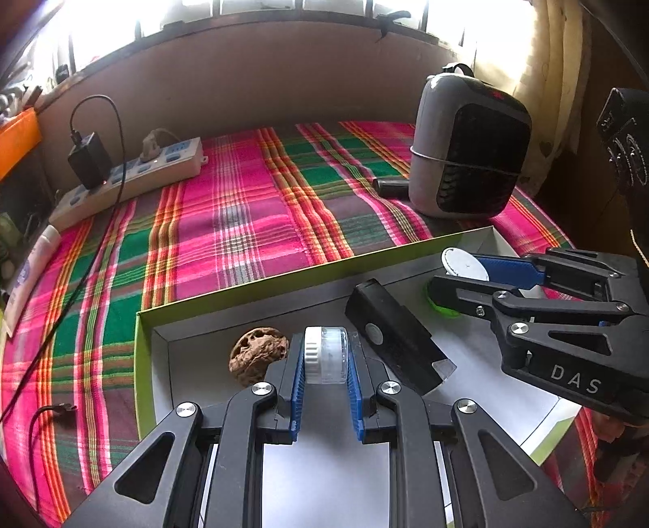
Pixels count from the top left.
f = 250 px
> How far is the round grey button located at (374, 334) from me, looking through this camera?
12.8cm.
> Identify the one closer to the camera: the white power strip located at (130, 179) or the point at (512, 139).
The point at (512, 139) is the nearer one.
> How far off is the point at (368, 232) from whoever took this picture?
Somewhere near 19.3cm.
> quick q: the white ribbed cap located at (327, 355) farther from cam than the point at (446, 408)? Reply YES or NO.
YES
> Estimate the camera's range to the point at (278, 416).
Around 6.8cm.
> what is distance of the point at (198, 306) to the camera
Looks like 11.4cm.
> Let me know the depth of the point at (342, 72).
About 34.3cm.
